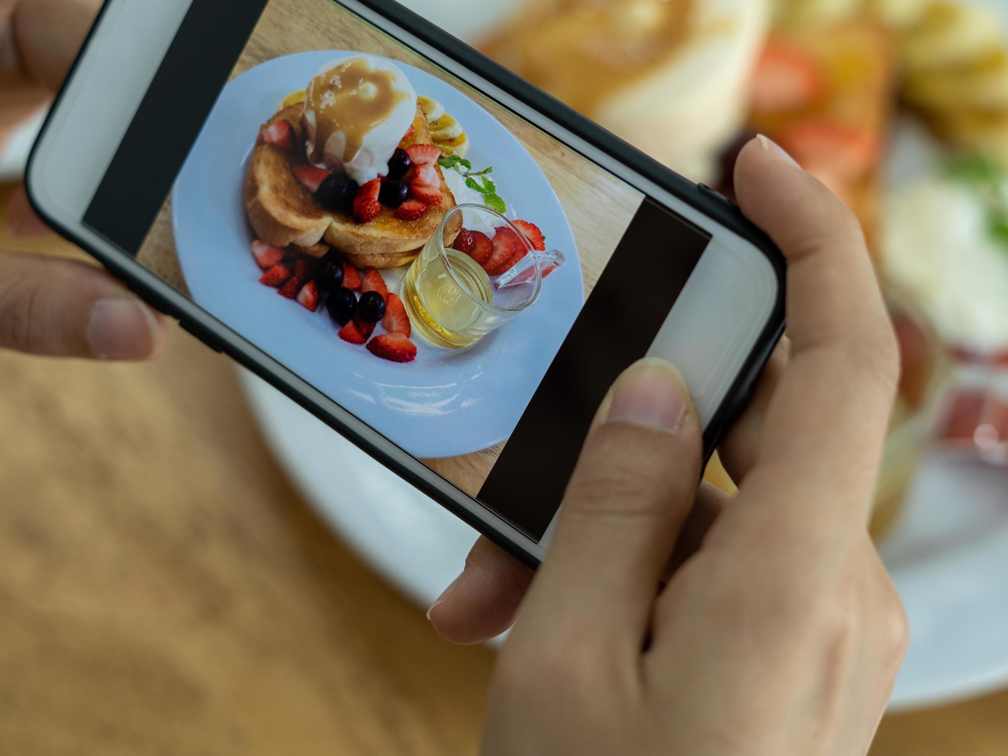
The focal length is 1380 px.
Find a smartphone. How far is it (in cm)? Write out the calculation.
Position in the image: (387, 217)
Opposite edges: (85, 42), (731, 416)
Size in the image = sqrt((731 - 85)**2 + (416 - 42)**2) = 746 px
True size ~ 13.6 cm
Depth = focal length * true size / size in the image = 1380 * 13.6 / 746 = 25.2 cm
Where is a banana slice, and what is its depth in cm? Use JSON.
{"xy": [976, 82], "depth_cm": 42.8}
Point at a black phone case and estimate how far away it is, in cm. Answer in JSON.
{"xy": [513, 87], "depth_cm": 24.5}
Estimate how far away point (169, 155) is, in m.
0.265
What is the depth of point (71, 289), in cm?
26.7
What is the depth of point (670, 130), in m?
0.438
